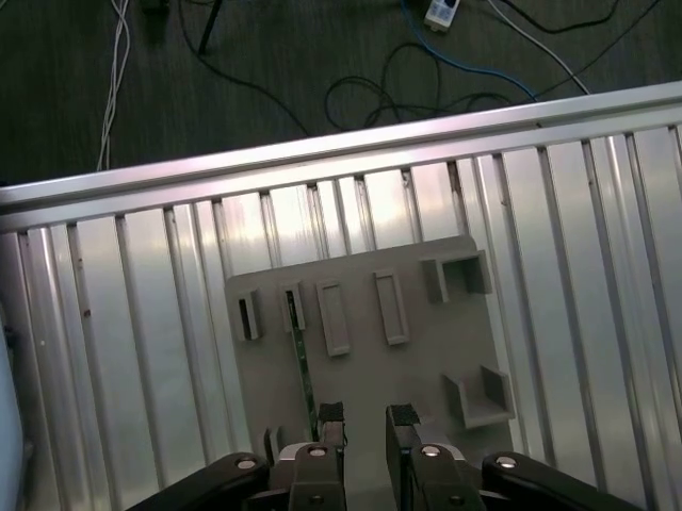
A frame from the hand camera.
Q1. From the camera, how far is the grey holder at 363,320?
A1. 33.9 cm

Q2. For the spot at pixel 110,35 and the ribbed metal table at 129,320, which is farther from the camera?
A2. The spot at pixel 110,35

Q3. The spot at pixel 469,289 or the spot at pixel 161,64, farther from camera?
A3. The spot at pixel 161,64

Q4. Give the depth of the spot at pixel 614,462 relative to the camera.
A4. 35.1 cm

